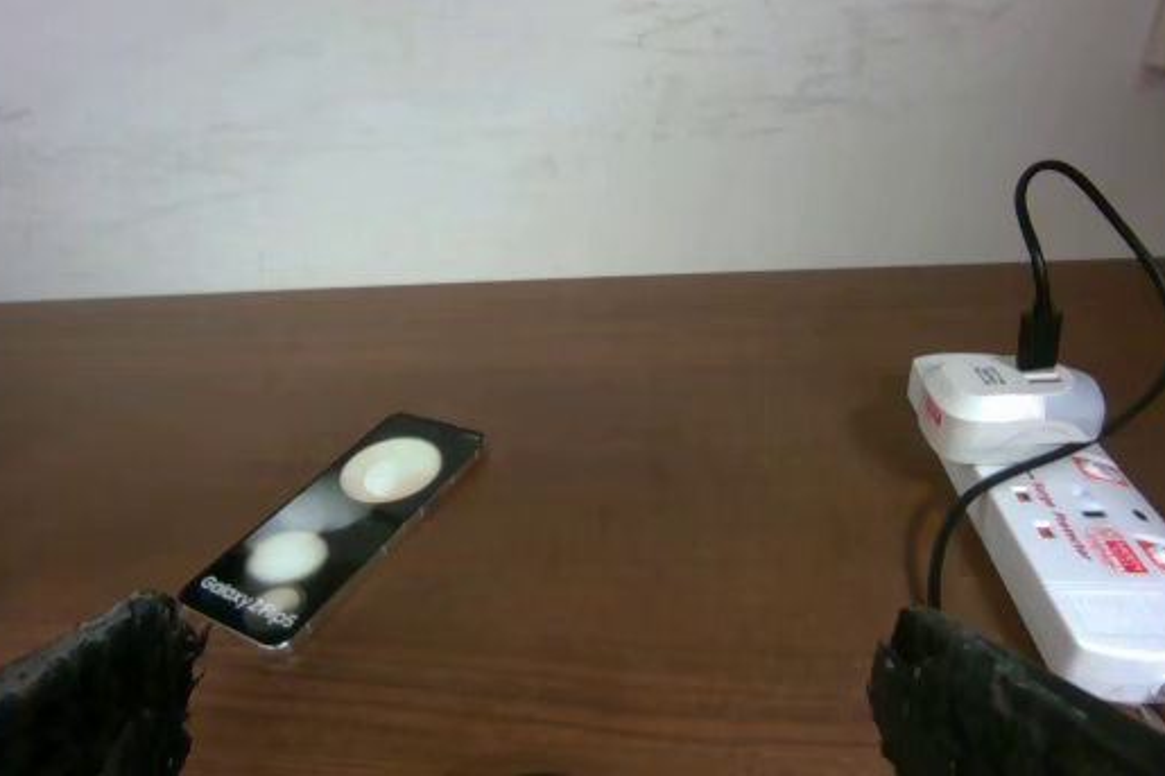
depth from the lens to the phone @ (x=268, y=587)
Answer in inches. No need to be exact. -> about 13 inches
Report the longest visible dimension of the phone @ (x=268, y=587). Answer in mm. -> about 164 millimetres
